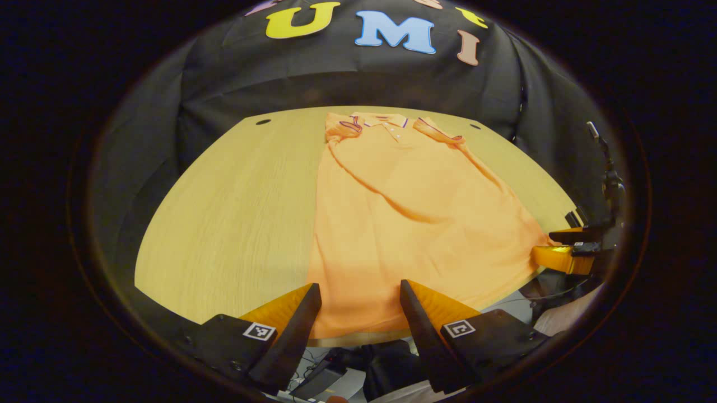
depth of the spot at pixel (270, 170)
=> 28.9 cm
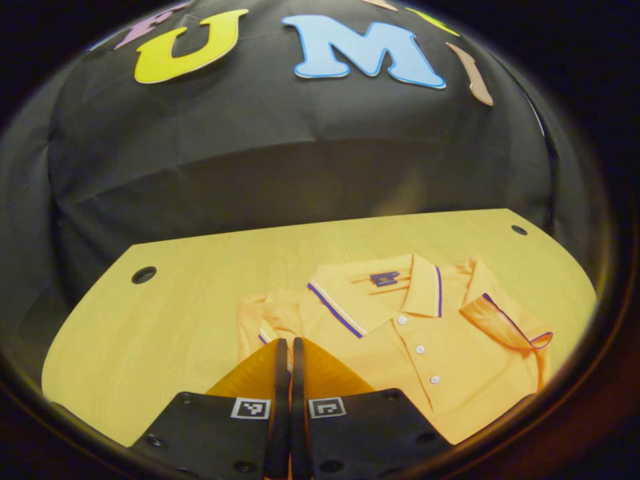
depth of the spot at pixel (206, 214)
=> 44.5 cm
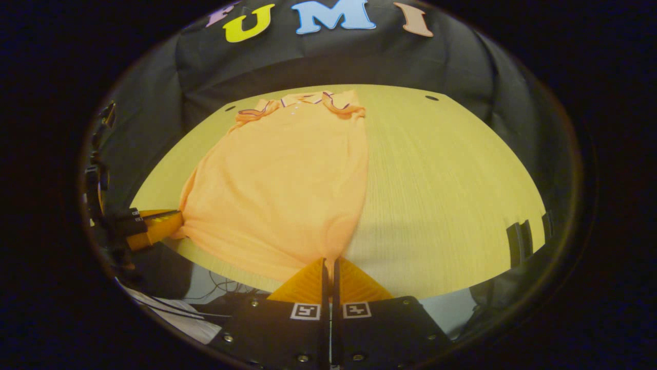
depth of the spot at pixel (420, 236)
=> 15.0 cm
